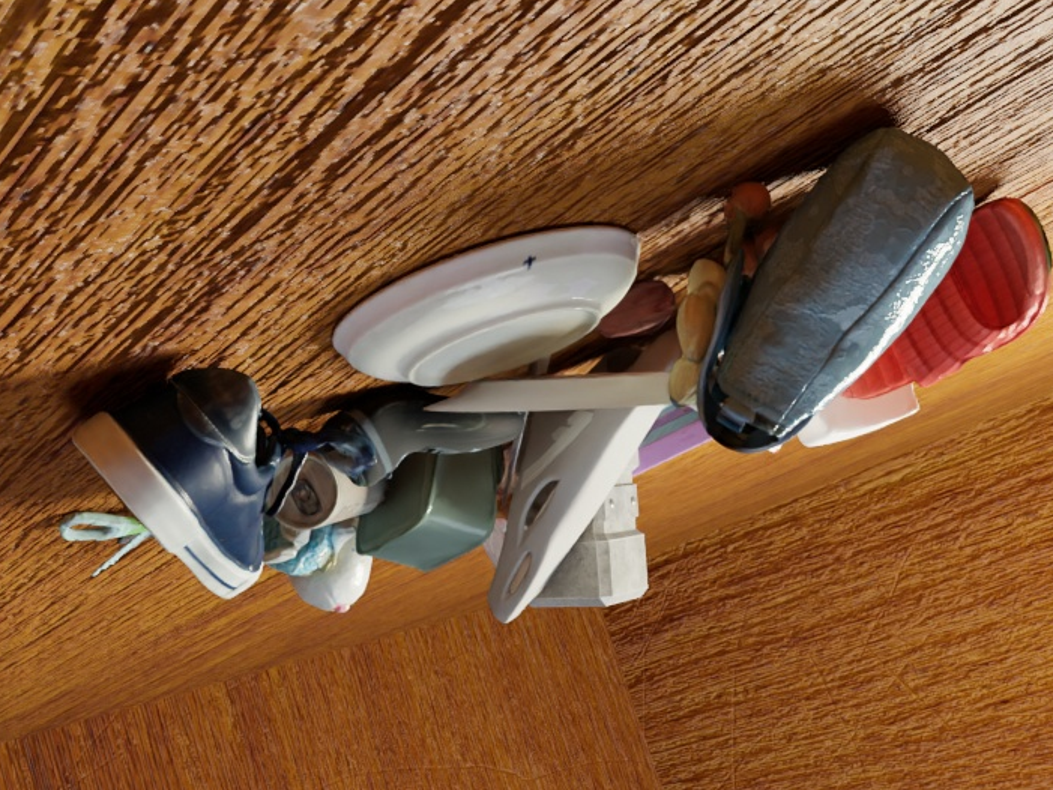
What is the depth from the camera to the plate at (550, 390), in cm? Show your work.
Edges: (427, 408), (671, 396)
Real size across the view ≈ 15.2 cm
Size in the image = sqrt((671 - 427)^2 + (408 - 396)^2) = 244 px
Focal length ≈ 1380 px
Distance from the camera = focal length * real size / size in the image = 1380 * 15.2 / 244 = 86.0 cm
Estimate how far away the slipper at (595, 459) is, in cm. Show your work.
Edges: (657, 337), (622, 603)
Real size across the view ≈ 20.3 cm
Size in the image = sqrt((657 - 622)^2 + (603 - 337)^2) = 268 px
Distance from the camera = focal length * real size / size in the image = 1380 * 20.3 / 268 = 104.5 cm
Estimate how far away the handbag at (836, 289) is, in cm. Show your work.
Edges: (944, 154), (709, 435)
Real size across the view ≈ 19.8 cm
Size in the image = sqrt((944 - 709)^2 + (435 - 154)^2) = 366 px
Distance from the camera = focal length * real size / size in the image = 1380 * 19.8 / 366 = 74.7 cm
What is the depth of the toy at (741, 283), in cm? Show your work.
Edges: (780, 216), (713, 358)
Real size across the view ≈ 9.7 cm
Size in the image = sqrt((780 - 713)^2 + (358 - 216)^2) = 157 px
Distance from the camera = focal length * real size / size in the image = 1380 * 9.7 / 157 = 85.3 cm
